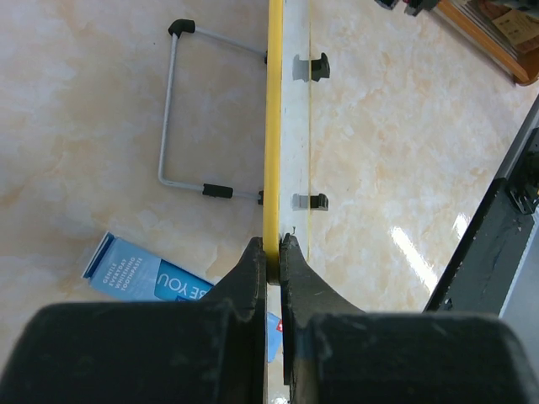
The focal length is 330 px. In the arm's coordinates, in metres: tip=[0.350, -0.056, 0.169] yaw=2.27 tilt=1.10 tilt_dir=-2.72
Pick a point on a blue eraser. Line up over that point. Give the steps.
Blue eraser: at (122, 269)
Going straight down, the gripper lands at: (193, 250)
Offset right in the image ~ -0.057 m
Offset up in the image ~ -0.015 m
Image right, in the arm's axes = (cos(yaw), sin(yaw)) = (cos(2.27), sin(2.27)) = (-0.644, 0.765)
Image up, in the arm's axes = (-sin(yaw), cos(yaw)) = (-0.765, -0.644)
Move = offset right * image right + offset up * image up = -0.057 * (-0.644, 0.765) + (-0.015) * (-0.765, -0.644) = (0.048, -0.034) m
New position = tip + move = (0.350, -0.056) + (0.048, -0.034) = (0.398, -0.090) m
Length of the move = sqrt(0.048**2 + (-0.034)**2) = 0.059 m
Lined up before moving (within 0.02 m)? 0.059 >= 0.02, so no
